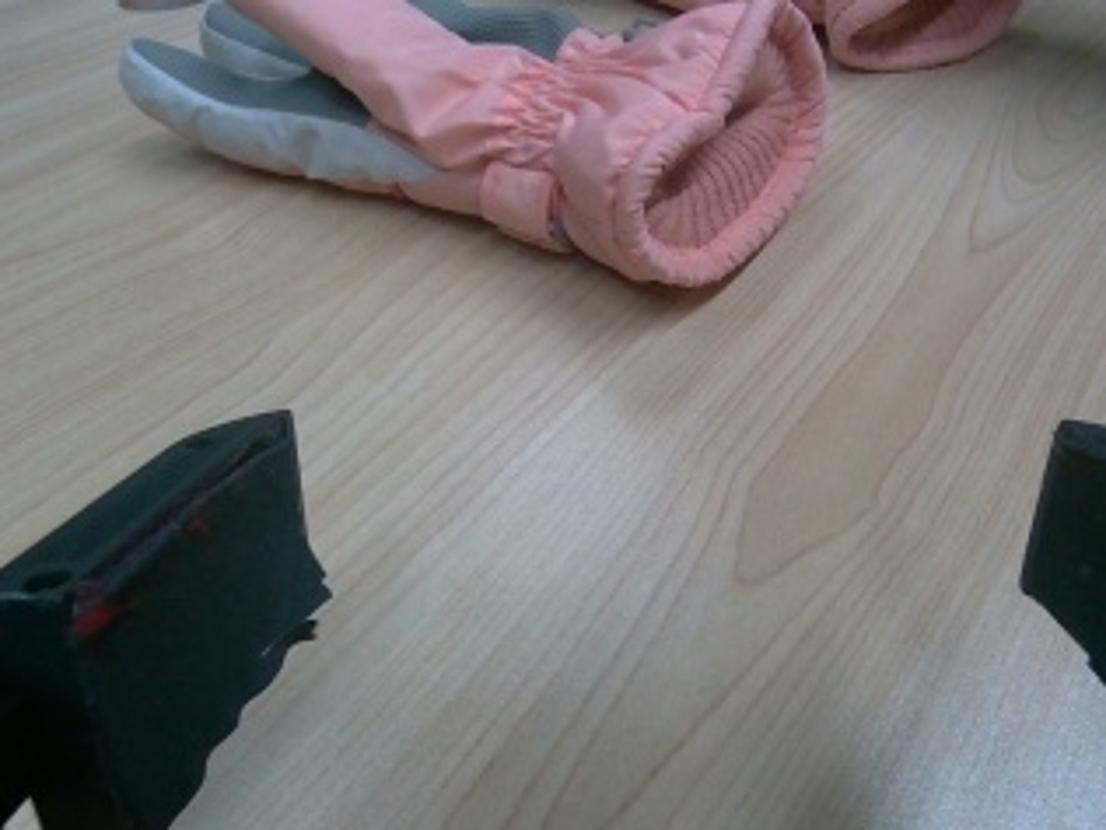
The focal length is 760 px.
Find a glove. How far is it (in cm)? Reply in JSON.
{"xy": [628, 148], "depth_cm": 17.3}
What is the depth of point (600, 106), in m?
0.187
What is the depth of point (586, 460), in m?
0.162
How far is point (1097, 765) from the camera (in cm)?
11.7
